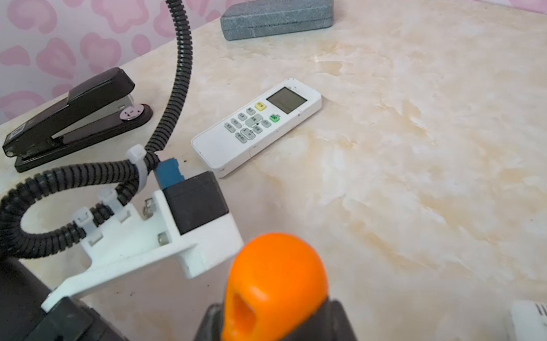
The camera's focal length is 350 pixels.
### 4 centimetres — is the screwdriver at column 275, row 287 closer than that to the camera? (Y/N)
N.

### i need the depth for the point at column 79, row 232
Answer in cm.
I'd say 16.9 centimetres.

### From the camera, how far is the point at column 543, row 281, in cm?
That's 21.0 centimetres.

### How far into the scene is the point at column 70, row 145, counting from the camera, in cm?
Roughly 37.9 centimetres from the viewpoint.

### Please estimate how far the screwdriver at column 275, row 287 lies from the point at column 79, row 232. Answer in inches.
Approximately 5.3 inches.

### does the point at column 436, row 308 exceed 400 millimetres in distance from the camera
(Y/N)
N.

